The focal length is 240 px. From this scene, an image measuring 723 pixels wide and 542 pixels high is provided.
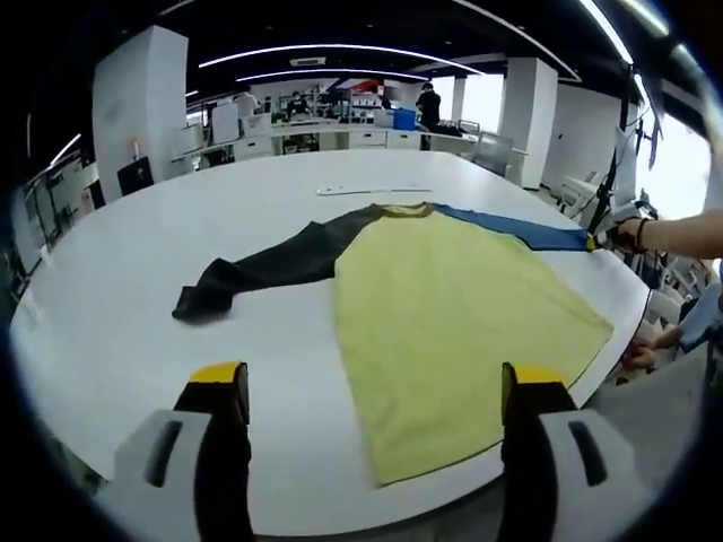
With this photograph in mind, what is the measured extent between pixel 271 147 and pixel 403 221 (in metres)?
2.15

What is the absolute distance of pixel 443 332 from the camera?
237mm

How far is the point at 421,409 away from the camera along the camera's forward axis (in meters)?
0.17

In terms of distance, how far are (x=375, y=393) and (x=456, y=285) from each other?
0.583ft

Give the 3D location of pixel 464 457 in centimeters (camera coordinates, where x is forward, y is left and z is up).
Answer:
(13.3, -7.4, -15.4)

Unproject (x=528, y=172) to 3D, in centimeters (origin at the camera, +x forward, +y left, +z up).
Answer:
(358.9, -297.1, 177.1)

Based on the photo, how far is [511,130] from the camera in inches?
137.04

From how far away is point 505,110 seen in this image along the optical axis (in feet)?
11.22

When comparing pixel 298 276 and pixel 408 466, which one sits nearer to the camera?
pixel 408 466

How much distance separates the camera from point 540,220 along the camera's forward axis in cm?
52.2

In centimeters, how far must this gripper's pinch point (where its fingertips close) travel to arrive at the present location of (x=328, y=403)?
9.0

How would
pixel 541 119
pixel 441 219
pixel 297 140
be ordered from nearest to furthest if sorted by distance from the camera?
1. pixel 441 219
2. pixel 541 119
3. pixel 297 140

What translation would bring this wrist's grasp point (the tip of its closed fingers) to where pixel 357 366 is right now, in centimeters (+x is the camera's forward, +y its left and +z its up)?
(8.2, 1.1, -4.3)

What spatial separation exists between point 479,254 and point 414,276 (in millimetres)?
132

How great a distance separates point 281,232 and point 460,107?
22.505ft

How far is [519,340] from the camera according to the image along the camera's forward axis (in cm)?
22.7

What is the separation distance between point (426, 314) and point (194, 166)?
3.05 m

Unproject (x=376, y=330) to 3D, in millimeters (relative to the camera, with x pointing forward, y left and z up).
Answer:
(239, -5, -67)

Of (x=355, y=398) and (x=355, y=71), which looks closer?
(x=355, y=398)

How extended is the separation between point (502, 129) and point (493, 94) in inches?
58.02

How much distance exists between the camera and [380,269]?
31.2 centimetres

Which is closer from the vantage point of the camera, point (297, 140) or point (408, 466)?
point (408, 466)

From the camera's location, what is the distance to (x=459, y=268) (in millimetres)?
325

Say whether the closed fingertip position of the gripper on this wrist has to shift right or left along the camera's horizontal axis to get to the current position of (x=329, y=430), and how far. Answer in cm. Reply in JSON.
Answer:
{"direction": "left", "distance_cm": 3.2}

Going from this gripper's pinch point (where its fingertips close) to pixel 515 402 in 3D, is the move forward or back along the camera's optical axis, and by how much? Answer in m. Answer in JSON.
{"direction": "back", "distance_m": 0.055}

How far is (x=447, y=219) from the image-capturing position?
17.37 inches

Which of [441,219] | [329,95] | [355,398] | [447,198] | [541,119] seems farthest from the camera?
[329,95]
